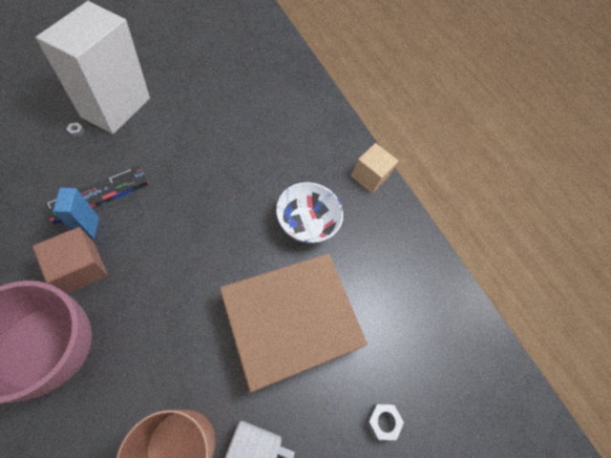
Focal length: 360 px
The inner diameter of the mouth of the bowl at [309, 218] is 8.1 centimeters.
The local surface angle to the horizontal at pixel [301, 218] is 0°.
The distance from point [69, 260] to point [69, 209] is 5.2 centimeters.
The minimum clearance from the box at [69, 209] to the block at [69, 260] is 0.6 centimeters.
